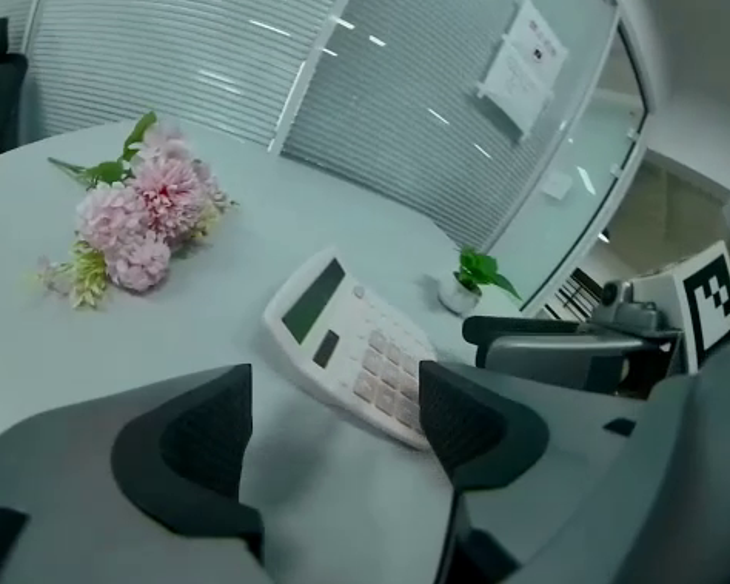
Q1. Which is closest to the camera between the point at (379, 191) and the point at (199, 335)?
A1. the point at (199, 335)

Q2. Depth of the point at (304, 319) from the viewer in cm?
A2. 14.7 centimeters

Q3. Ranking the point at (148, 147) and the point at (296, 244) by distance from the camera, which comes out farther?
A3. the point at (296, 244)

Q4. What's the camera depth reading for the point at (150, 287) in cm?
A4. 13.4 centimeters

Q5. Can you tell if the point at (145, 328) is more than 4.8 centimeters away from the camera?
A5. yes

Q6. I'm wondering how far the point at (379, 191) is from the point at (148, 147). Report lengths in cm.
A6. 79.8 centimeters

